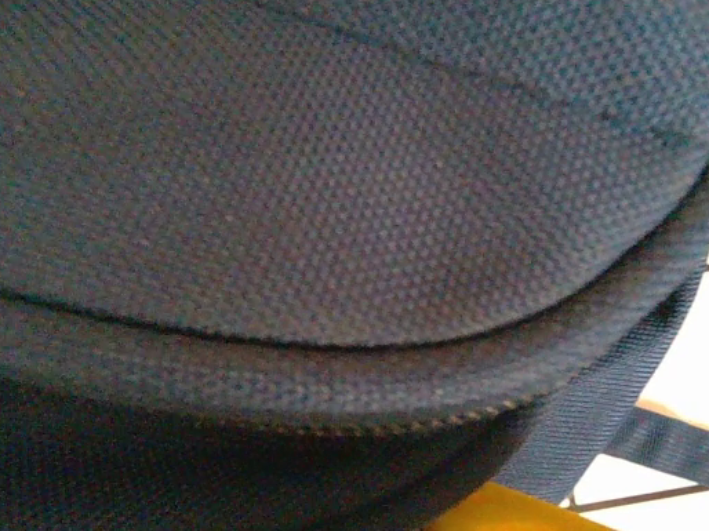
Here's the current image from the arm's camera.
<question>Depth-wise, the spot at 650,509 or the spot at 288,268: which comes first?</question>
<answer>The spot at 288,268</answer>
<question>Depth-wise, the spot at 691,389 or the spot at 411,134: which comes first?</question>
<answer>The spot at 411,134</answer>
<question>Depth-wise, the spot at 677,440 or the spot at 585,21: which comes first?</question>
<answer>The spot at 585,21</answer>
